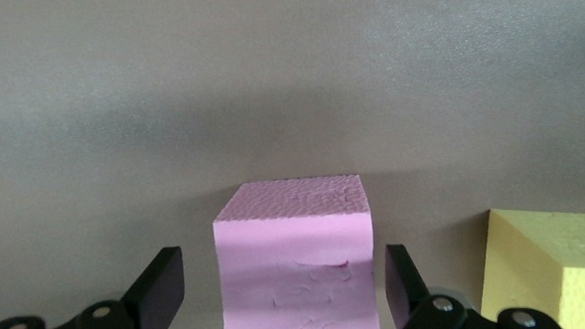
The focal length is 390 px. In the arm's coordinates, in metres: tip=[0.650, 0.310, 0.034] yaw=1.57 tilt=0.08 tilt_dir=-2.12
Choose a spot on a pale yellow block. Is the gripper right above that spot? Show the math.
Pale yellow block: at (560, 274)
Spot straight below the gripper: (283, 255)
Error right in the image ≈ 0.103 m
Error up in the image ≈ 0.003 m
Image right, in the arm's axes = (cos(yaw), sin(yaw)) = (cos(1.57), sin(1.57)) = (0.001, 1.000)
Image up, in the arm's axes = (-sin(yaw), cos(yaw)) = (-1.000, 0.001)
Move = error right × image right + error up × image up = 0.103 × (0.001, 1.000) + 0.003 × (-1.000, 0.001) = (-0.003, 0.103) m
Goal = tip + move = (0.650, 0.310) + (-0.003, 0.103) = (0.647, 0.413) m
Length of the move = √((-0.003)² + 0.103²) = 0.103 m
Lined up (within 0.02 m)? 0.103 ≥ 0.02, so no
